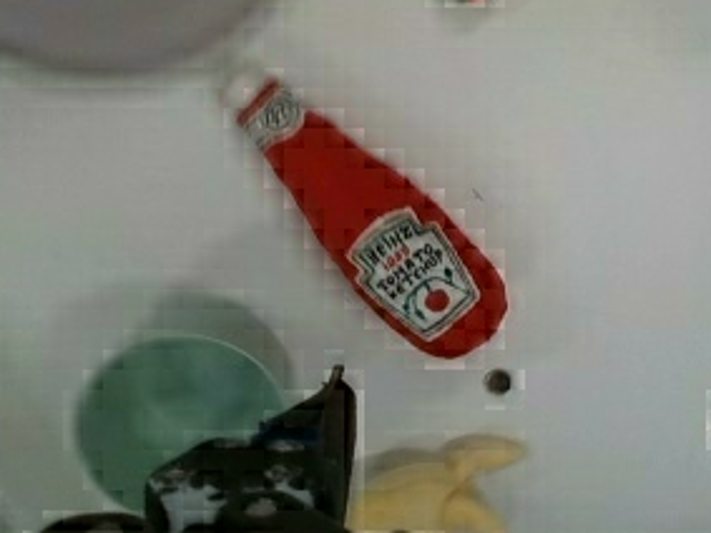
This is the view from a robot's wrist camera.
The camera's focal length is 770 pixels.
Is the separation between the spot at pixel column 94, row 489 and the camera under 100cm?
(A) Yes
(B) No
(A) Yes
Tell me the distance from the viewpoint to the spot at pixel column 312, row 373.
(A) 47.0cm
(B) 77.9cm
(A) 47.0cm
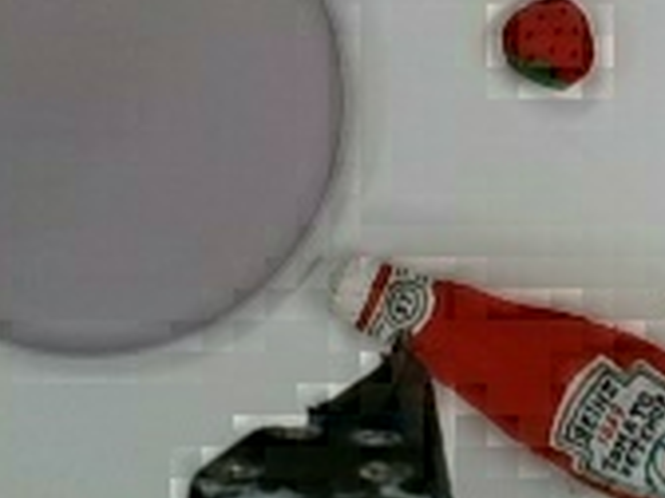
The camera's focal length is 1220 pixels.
Is the separation between the bottle near column 564, row 393 and the camera under 29cm?
(A) No
(B) Yes
(A) No
Tell me the distance from the viewpoint to the spot at pixel column 65, row 195.
(A) 57.8cm
(B) 30.1cm
(C) 15.7cm
(A) 57.8cm
